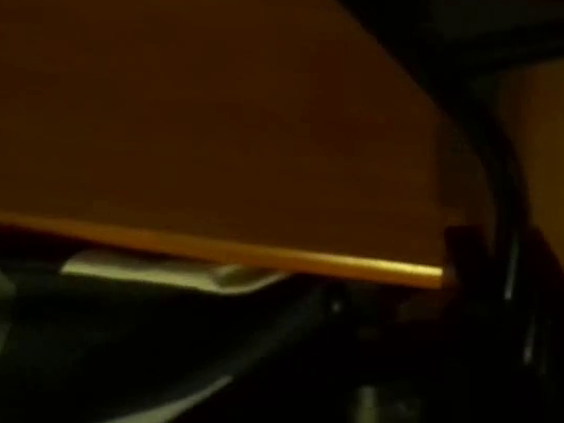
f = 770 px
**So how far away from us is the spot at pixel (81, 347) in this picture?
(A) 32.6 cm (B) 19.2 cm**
(B) 19.2 cm

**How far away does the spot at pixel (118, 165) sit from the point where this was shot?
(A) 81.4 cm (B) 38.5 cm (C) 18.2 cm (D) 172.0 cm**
(C) 18.2 cm

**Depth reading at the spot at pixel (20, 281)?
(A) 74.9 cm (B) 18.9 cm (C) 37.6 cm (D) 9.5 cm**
(B) 18.9 cm

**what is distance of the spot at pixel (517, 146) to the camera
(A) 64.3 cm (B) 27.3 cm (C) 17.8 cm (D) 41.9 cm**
(C) 17.8 cm

